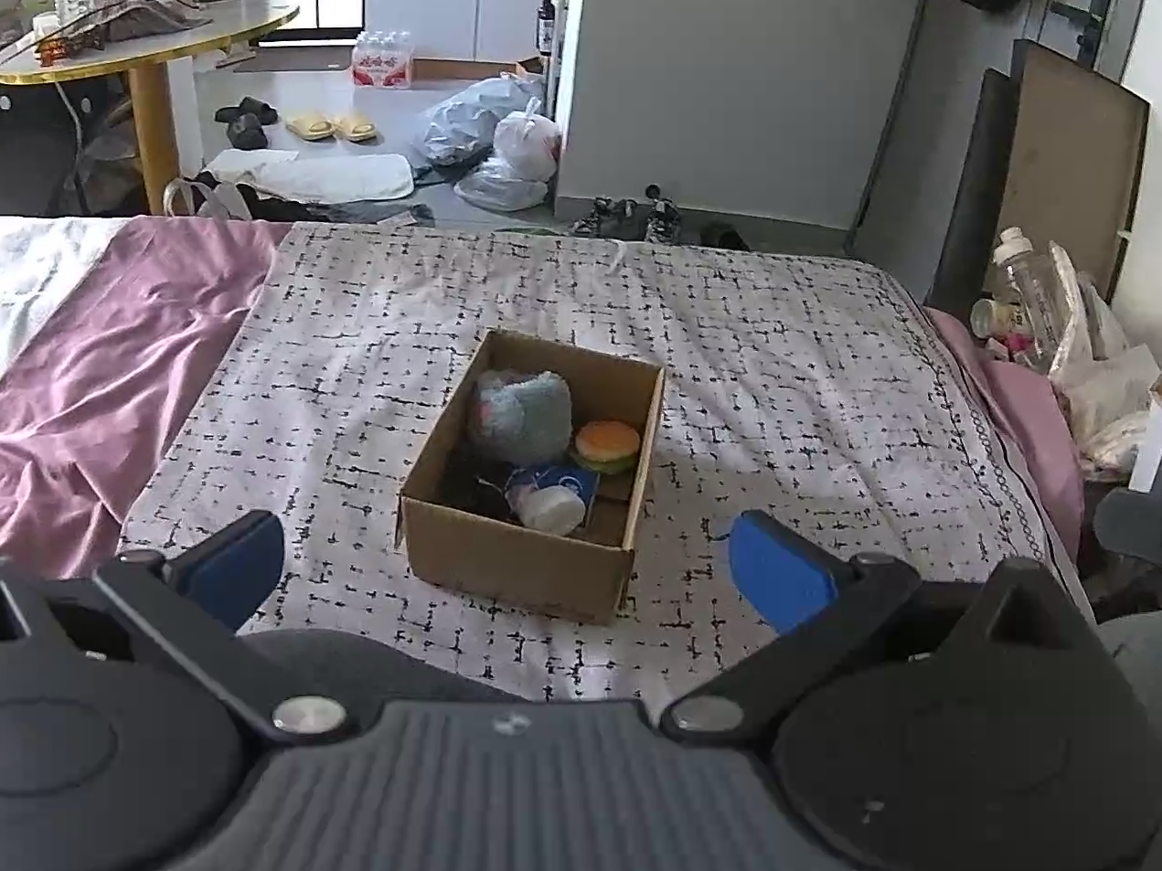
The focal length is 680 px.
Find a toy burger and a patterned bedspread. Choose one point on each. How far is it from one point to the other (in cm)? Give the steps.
Toy burger: pixel (608, 445), depth ≈ 53.2 cm
Patterned bedspread: pixel (748, 384), depth ≈ 67.1 cm
Offset across the image ≈ 17.2 cm
Depth offset = 67.1 - 53.2 = 13.9 cm
Distance = √(offset across the image² + depth offset²) = √(17.2² + 13.9²) = 22.1 cm
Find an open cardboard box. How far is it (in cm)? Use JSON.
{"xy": [519, 562], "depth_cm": 41.1}
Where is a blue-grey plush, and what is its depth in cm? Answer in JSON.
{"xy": [526, 418], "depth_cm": 49.5}
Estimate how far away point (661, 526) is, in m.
0.518
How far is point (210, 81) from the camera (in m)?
2.563
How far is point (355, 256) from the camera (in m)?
0.798
